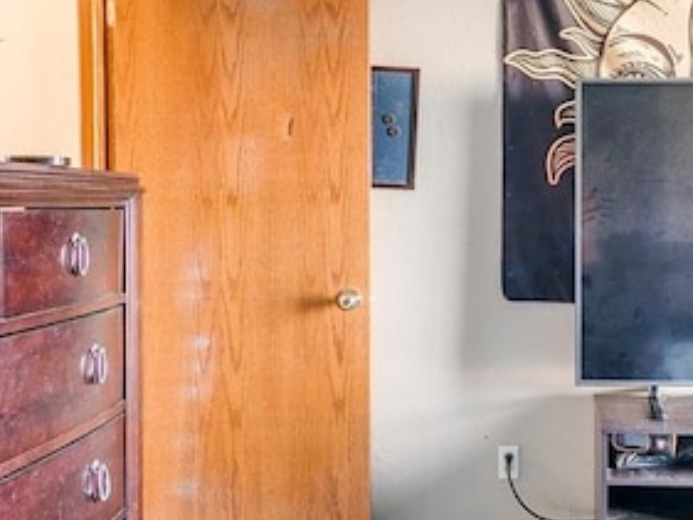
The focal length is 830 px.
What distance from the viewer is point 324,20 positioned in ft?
8.55

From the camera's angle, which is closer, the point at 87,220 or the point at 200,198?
the point at 87,220

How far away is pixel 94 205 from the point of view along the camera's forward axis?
1.53m

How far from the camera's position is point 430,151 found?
2757 mm

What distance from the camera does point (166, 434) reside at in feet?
8.90

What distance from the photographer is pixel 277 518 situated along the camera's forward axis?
2.69 m

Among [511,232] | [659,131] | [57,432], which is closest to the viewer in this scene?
[57,432]

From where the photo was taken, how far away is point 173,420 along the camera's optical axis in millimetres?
2713

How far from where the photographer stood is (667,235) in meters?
2.30

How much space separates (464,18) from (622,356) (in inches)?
47.9

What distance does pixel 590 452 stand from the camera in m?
2.69

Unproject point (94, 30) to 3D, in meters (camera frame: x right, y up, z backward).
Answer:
(-0.76, 0.71, -2.73)

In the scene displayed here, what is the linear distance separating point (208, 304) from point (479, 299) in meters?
0.86

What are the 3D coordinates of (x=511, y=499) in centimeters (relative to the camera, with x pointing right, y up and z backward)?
(56, -81, -276)

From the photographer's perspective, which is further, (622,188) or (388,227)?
(388,227)

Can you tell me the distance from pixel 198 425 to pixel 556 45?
1655mm

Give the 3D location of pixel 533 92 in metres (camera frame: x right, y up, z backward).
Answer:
(0.62, 0.55, -2.65)

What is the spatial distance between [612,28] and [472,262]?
35.3 inches

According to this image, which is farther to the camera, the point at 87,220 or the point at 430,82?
the point at 430,82

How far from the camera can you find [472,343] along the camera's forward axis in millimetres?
2762

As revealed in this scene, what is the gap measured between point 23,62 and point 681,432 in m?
2.37

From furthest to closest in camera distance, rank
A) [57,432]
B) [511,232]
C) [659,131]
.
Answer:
[511,232] → [659,131] → [57,432]

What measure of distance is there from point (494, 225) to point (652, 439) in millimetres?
861
